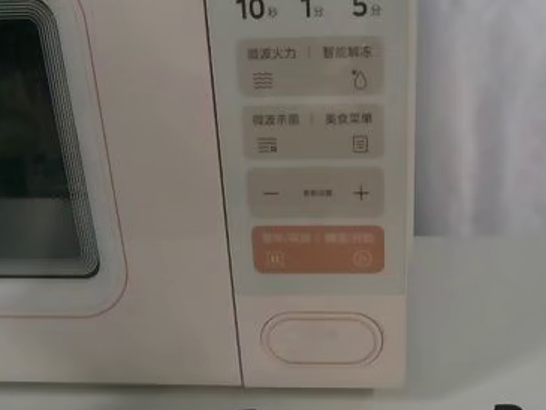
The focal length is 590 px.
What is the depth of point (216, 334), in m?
0.283
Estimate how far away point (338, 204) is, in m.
0.255
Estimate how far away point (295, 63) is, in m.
0.235
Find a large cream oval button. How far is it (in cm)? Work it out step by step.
Pixel: (299, 338)
Endpoints: (262, 337), (382, 340)
Apparent size = sqrt((382 - 262)^2 + (340 - 337)^2) = 120 px
Actual size: about 5.7 cm
Depth = focal length * actual size / apparent size = 590 * 5.7 / 120 = 28.0 cm
